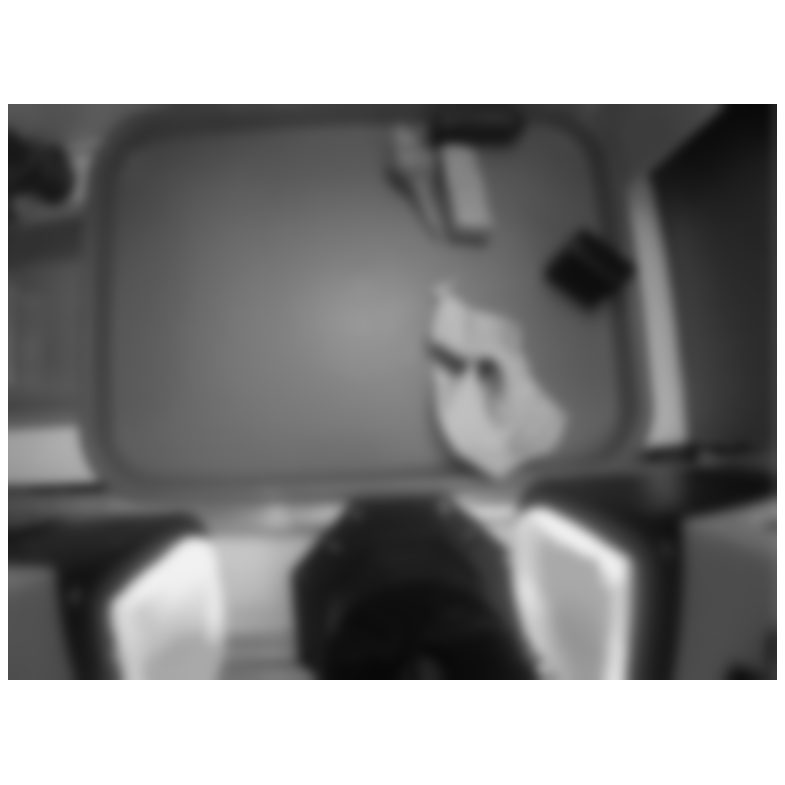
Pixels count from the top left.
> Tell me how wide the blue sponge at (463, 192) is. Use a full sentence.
The width of the blue sponge at (463, 192) is 2.9 centimetres.
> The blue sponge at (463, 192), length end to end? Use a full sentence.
Measured along its longest side, the blue sponge at (463, 192) is about 7.2 centimetres.
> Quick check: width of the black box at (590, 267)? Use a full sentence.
The width across the black box at (590, 267) works out to 4.9 centimetres.
